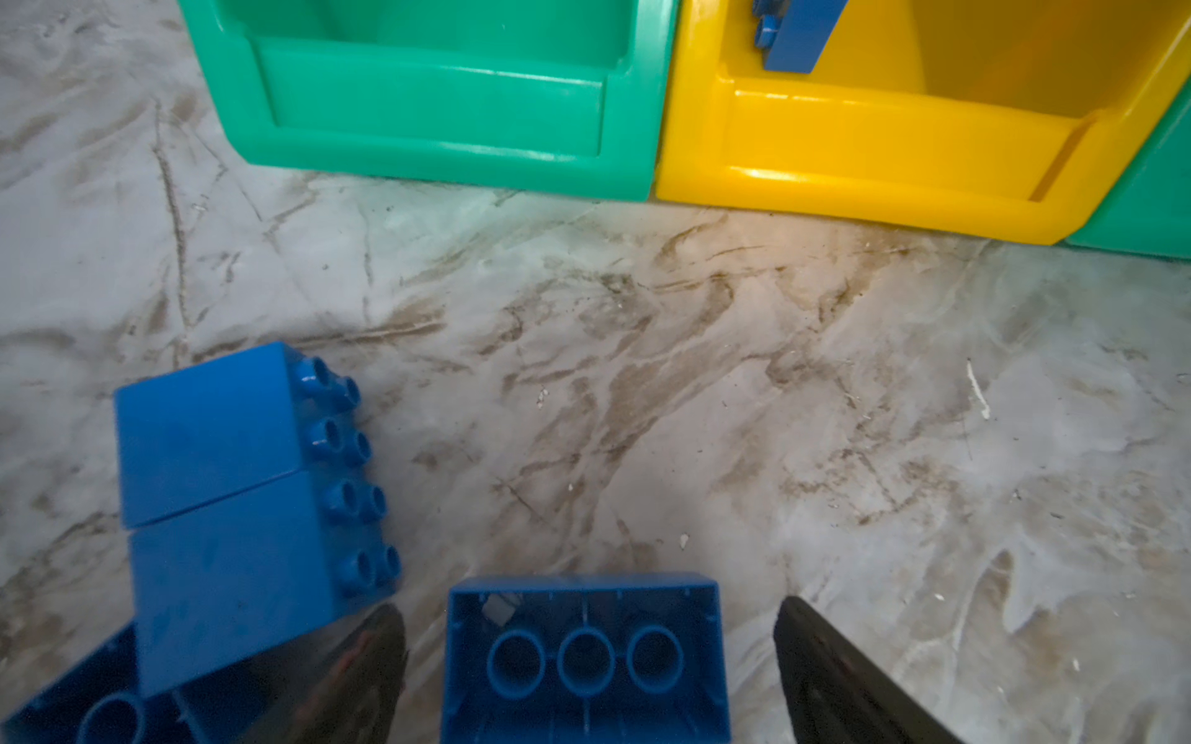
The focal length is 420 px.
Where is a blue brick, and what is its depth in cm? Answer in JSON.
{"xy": [589, 659], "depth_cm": 9.3}
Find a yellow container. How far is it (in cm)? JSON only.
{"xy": [969, 117], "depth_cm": 10.6}
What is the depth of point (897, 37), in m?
0.182
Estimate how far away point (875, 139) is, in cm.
10.9
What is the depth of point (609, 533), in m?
0.119
